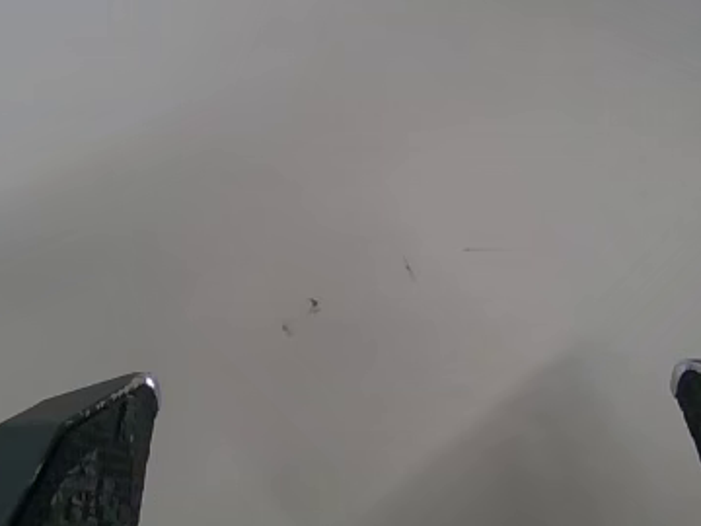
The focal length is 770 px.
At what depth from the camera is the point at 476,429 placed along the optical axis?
0.412ft

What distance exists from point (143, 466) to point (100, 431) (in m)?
0.016

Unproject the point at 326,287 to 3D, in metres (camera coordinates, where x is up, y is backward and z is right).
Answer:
(-0.005, -0.141, -0.004)

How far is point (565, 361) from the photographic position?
0.432 feet

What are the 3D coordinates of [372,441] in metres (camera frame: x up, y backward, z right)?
(-0.030, -0.126, 0.004)

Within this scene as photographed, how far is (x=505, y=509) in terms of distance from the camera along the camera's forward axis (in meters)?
0.116

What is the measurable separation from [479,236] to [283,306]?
40 mm

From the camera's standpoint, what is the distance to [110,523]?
0.264ft

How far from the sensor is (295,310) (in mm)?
138

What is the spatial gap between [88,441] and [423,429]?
6.4 centimetres

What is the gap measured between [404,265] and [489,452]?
39mm

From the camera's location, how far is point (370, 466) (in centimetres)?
12.3

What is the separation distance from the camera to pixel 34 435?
0.070 metres

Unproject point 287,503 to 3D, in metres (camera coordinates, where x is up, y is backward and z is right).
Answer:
(-0.038, -0.119, -0.010)

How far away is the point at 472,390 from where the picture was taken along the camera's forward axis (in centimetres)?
13.0

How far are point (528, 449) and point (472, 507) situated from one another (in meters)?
0.014

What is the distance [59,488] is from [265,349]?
6.8 cm

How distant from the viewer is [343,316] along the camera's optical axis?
138 millimetres
